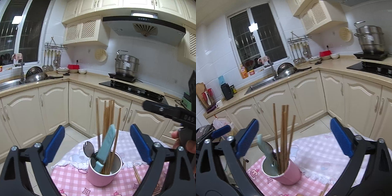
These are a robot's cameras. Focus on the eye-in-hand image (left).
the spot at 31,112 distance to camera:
783 millimeters.
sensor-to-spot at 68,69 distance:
1496 millimeters.
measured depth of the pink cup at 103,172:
191 millimeters.
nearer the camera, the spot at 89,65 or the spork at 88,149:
The spork at 88,149.
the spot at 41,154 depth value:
61 millimeters.
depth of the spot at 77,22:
1126 millimeters.
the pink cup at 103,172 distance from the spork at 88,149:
92 millimeters.
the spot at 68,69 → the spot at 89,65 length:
374 millimeters.
